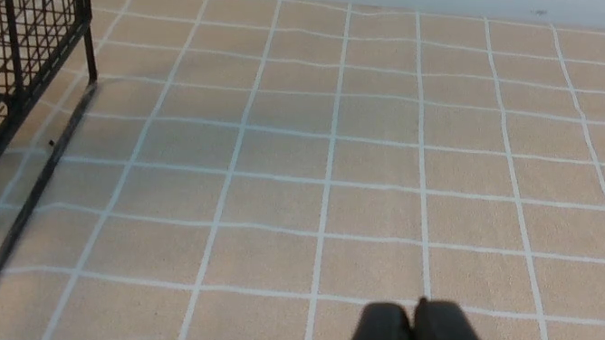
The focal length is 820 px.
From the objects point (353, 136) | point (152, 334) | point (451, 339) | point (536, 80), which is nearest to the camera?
point (451, 339)

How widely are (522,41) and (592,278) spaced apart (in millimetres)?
236

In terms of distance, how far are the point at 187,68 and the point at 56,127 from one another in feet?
0.298

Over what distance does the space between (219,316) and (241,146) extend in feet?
0.401

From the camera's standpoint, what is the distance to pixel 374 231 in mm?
392

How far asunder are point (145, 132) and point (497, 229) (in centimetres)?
19.2

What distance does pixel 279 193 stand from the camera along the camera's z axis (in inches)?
16.20

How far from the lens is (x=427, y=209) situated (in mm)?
406

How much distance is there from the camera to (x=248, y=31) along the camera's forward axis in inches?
21.57

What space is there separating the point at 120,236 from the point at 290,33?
0.718 ft

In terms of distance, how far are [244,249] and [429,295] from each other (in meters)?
0.087

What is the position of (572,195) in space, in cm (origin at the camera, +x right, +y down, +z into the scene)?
(14.1, 1.4, 41.9)

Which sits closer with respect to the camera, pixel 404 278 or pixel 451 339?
pixel 451 339

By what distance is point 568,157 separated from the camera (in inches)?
17.61

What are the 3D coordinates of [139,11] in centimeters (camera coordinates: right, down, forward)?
(-10.7, -10.6, 55.8)

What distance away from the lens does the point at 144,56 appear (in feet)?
1.677

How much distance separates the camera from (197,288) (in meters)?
0.359

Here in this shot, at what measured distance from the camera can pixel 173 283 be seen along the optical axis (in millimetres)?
360

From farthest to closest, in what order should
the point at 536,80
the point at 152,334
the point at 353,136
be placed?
the point at 536,80 > the point at 353,136 > the point at 152,334

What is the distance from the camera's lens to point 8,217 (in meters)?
0.388

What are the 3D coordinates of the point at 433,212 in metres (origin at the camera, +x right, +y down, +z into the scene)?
(0.065, 0.021, 0.404)

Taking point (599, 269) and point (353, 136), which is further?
point (353, 136)

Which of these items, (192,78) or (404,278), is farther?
(192,78)
